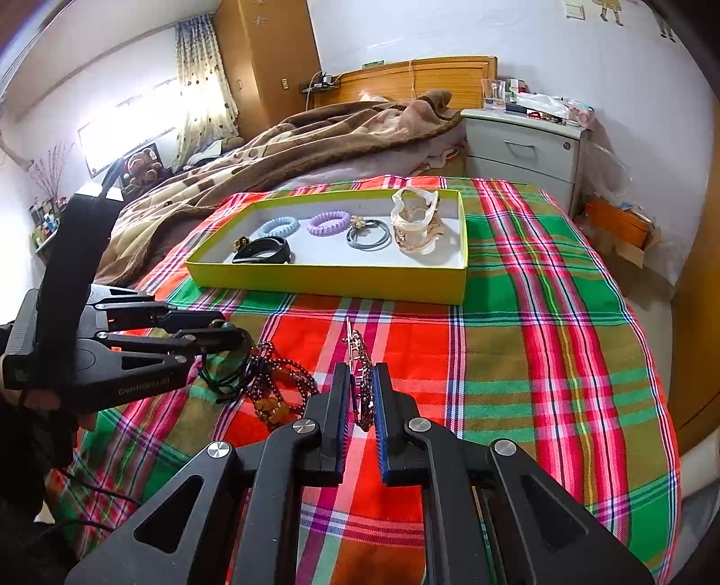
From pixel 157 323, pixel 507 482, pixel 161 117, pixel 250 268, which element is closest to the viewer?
pixel 507 482

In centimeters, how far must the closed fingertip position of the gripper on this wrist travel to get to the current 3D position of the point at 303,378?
5.3

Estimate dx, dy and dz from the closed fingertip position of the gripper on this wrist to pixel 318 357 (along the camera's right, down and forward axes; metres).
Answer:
(-0.027, 0.001, 0.052)

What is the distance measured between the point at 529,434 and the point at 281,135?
1504 millimetres

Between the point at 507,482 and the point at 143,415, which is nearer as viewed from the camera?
the point at 507,482

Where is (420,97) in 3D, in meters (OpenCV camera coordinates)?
(0.227, -0.735, 0.781)

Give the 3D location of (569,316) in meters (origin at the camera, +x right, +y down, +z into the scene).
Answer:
(0.159, 0.011, 0.165)

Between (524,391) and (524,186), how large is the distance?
34.7 centimetres

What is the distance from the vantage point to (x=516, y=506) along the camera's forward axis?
4.1 cm

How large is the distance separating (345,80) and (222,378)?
78.53 inches

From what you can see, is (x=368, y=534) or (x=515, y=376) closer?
(x=368, y=534)

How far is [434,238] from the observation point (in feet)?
0.812

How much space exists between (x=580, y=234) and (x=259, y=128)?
7.451 feet

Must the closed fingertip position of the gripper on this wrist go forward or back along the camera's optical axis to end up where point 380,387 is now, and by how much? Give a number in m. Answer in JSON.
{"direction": "back", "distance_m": 0.035}

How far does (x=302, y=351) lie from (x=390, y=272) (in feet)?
0.268

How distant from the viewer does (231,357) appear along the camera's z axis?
19.1cm

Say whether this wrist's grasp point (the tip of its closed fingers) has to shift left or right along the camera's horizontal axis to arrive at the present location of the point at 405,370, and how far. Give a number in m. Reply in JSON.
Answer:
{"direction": "right", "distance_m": 0.028}

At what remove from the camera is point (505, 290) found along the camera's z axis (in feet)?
0.640

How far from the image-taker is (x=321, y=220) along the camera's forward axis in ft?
1.073

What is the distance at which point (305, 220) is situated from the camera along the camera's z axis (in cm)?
34.3

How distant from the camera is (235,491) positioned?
0.178 ft

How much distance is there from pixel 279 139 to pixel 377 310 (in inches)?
52.82

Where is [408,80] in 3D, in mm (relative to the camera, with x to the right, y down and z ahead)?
(269, -1179, 1107)

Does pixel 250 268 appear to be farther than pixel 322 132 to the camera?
No

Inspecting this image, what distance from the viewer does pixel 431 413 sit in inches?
5.54

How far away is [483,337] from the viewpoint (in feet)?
0.557

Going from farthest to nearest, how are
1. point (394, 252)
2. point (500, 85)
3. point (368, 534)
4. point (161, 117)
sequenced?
1. point (161, 117)
2. point (500, 85)
3. point (394, 252)
4. point (368, 534)
